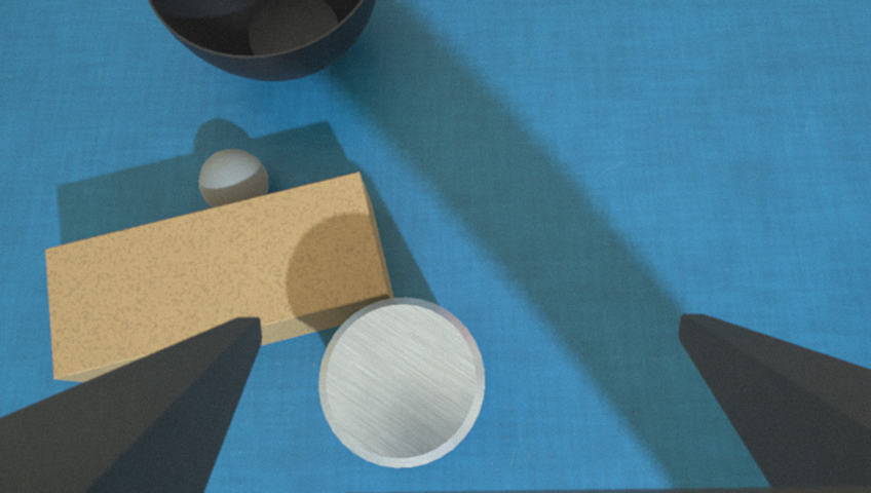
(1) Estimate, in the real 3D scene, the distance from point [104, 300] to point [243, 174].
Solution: around 10.6 centimeters
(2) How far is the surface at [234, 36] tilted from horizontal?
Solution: around 45°
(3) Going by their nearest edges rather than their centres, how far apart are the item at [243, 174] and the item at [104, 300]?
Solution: around 0.7 centimeters
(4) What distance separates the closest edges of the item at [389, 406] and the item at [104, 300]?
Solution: around 1.4 centimeters
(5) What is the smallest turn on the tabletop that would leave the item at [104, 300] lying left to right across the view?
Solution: around 14°
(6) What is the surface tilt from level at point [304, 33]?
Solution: around 0°
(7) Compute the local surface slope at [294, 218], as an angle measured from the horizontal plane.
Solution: around 0°
